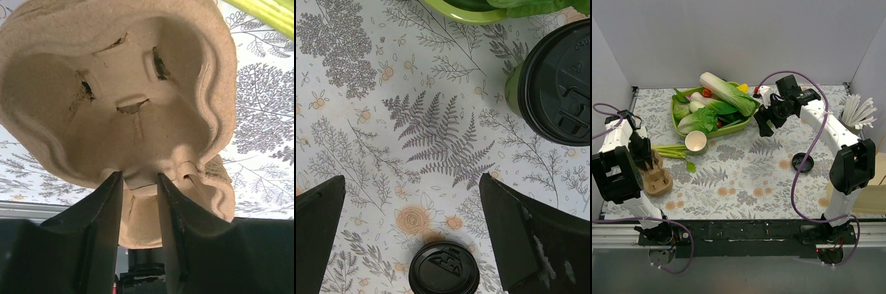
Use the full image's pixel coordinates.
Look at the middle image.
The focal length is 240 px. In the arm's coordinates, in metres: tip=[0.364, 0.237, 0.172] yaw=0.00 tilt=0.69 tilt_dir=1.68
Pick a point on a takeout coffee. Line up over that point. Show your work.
Takeout coffee: pixel (570, 76)
Spot straight below the gripper: (425, 142)
Error right in the image ≈ 0.105 m
Error up in the image ≈ 0.066 m
Image right, in the arm's axes = (cos(yaw), sin(yaw)) = (cos(0.00), sin(0.00)) = (1.000, 0.000)
Image up, in the arm's axes = (-sin(yaw), cos(yaw)) = (0.000, 1.000)
Move = error right × image right + error up × image up = 0.105 × (1.000, 0.000) + 0.066 × (0.000, 1.000) = (0.105, 0.066) m
New position = tip + move = (0.364, 0.237) + (0.105, 0.066) = (0.469, 0.303) m
Distance to move = √(0.105² + 0.066²) = 0.124 m
Already lined up (within 0.02 m)? 0.124 ≥ 0.02, so no
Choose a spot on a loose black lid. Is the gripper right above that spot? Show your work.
Loose black lid: pixel (443, 269)
Spot straight below the gripper: (425, 142)
Error right in the image ≈ 0.027 m
Error up in the image ≈ -0.172 m
Image right, in the arm's axes = (cos(yaw), sin(yaw)) = (cos(0.00), sin(0.00)) = (1.000, 0.000)
Image up, in the arm's axes = (-sin(yaw), cos(yaw)) = (0.000, 1.000)
Move = error right × image right + error up × image up = 0.027 × (1.000, 0.000) + (-0.172) × (0.000, 1.000) = (0.027, -0.172) m
New position = tip + move = (0.364, 0.237) + (0.027, -0.172) = (0.391, 0.065) m
Distance to move = √(0.027² + (-0.172)²) = 0.174 m
Lined up (within 0.02 m)? 0.174 ≥ 0.02, so no
